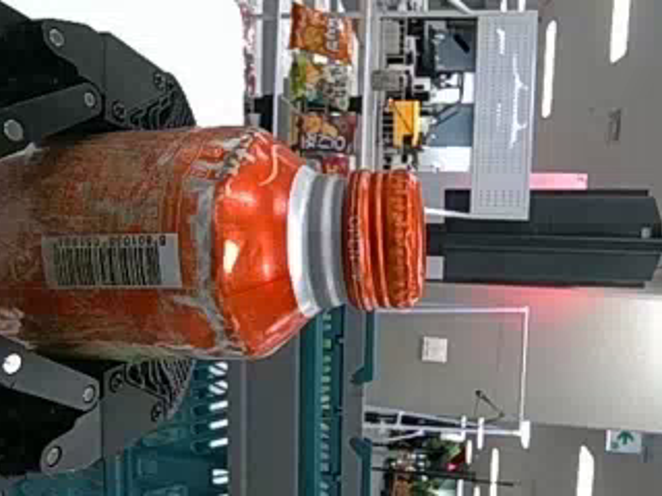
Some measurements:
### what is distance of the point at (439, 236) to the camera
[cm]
149.2 cm.

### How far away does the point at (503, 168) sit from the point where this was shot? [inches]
57.9 in.

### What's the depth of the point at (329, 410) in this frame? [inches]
23.2 in.

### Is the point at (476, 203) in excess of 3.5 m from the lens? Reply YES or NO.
NO.

